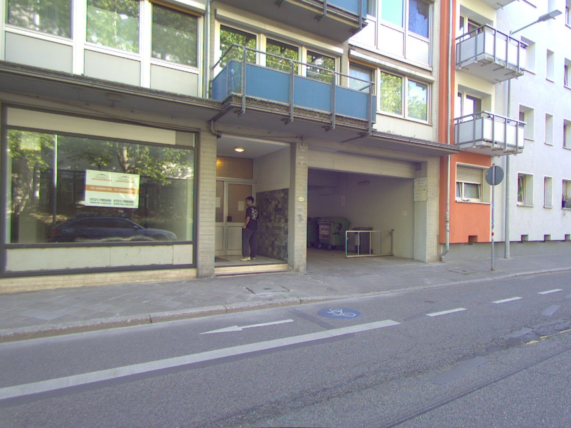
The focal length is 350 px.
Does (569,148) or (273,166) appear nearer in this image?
(273,166)

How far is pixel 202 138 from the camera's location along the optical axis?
8224 millimetres

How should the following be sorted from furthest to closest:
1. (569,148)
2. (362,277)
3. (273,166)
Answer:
(569,148), (273,166), (362,277)

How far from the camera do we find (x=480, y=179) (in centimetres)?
1372

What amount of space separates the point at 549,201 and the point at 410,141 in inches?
401

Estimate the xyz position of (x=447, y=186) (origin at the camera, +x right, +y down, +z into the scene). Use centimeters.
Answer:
(573, -95, 1232)

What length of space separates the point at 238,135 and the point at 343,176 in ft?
26.7

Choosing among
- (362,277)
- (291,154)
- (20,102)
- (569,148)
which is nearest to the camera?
(20,102)

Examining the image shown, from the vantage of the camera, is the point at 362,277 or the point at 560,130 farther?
the point at 560,130

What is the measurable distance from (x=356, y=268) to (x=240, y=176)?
4.58 m

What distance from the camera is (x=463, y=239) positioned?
12777mm

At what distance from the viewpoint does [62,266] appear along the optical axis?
7.07 meters

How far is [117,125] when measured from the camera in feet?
24.4

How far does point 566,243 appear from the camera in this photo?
17070mm

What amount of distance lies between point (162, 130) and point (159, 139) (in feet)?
0.70

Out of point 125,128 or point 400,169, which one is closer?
point 125,128

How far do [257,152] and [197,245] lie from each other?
406cm

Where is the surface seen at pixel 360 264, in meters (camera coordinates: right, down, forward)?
(2.27, 1.48, 10.60)

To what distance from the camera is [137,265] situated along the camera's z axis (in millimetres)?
7685

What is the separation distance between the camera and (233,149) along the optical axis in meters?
10.7

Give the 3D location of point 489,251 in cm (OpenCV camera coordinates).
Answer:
(817, 144, 1387)

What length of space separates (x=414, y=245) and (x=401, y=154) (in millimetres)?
3169

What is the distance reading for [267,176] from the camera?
10.7 m
